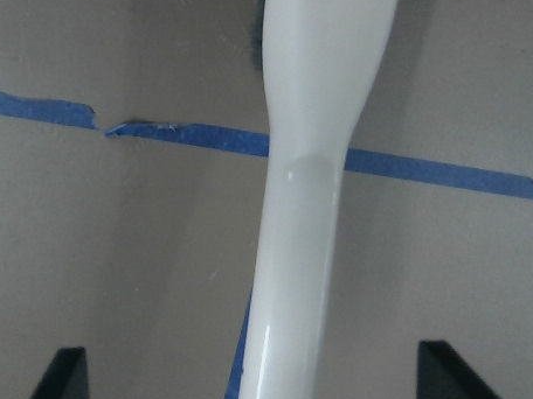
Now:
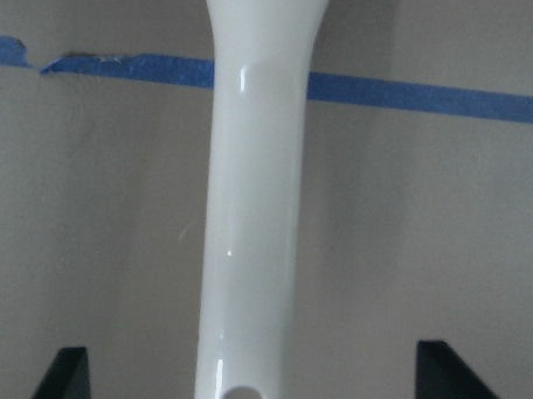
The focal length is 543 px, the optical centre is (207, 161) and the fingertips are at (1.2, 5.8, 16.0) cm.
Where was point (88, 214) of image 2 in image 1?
[132, 255]
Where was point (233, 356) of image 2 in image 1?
[273, 389]
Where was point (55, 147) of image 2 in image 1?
[110, 197]
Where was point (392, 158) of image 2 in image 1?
[396, 220]
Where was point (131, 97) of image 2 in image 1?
[180, 158]
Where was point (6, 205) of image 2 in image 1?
[61, 244]
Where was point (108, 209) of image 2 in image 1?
[150, 251]
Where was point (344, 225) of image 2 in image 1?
[352, 275]
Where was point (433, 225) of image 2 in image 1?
[428, 279]
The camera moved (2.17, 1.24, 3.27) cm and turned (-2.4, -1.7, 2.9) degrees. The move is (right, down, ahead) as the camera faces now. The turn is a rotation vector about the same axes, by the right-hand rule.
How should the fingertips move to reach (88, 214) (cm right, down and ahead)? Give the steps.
In image 1: (132, 255)
Lens distortion: small
With the camera's turn undone = (132, 255) rotated by (2.4, 1.7, -2.9) degrees = (153, 235)
Parallax in x = 153 − 88 = 65 px
Pixels from centre = 153 − 207 = -54 px
Depth = (focal length × move right − pixels from centre × move ahead) ÷ parallax = (543 × 2.17 − (-54) × 3.27) ÷ 65 = (1178.31 − (-176.58)) ÷ 65 = 1354.89 ÷ 65 = 20.8 cm
Right of the camera = (x − centre x) × depth ÷ focal length = (88 − 207) × 20.8 ÷ 543 = -4.6 cm
Down from the camera = (y − centre y) × depth ÷ focal length = (214 − 161) × 20.8 ÷ 543 = 2.0 cm
From the fingertips = (right, down, depth) − fingertips = (-4.6, 2.0, 20.8) − (1.2, 5.8, 16.0) = (-5.8, -3.8, 4.8) cm
Between the fingers? no
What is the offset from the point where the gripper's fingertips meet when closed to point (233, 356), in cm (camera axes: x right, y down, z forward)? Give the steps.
In image 1: (273, 389)
Lens distortion: small
With the camera's turn undone = (273, 389) rotated by (2.4, 1.7, -2.9) degrees = (299, 360)
Parallax in x = 299 − 233 = 66 px
Pixels from centre = 299 − 207 = 92 px
Depth = (focal length × move right − pixels from centre × move ahead) ÷ parallax = (543 × 2.17 − 92 × 3.27) ÷ 66 = (1178.31 − 300.84) ÷ 66 = 877.47 ÷ 66 = 13.3 cm
Right of the camera = (x − centre x) × depth ÷ focal length = (233 − 207) × 13.3 ÷ 543 = 0.6 cm
Down from the camera = (y − centre y) × depth ÷ focal length = (356 − 161) × 13.3 ÷ 543 = 4.8 cm
From the fingertips = (right, down, depth) − fingertips = (0.6, 4.8, 13.3) − (1.2, 5.8, 16.0) = (-0.6, -1.0, -2.7) cm
Between the fingers? maybe
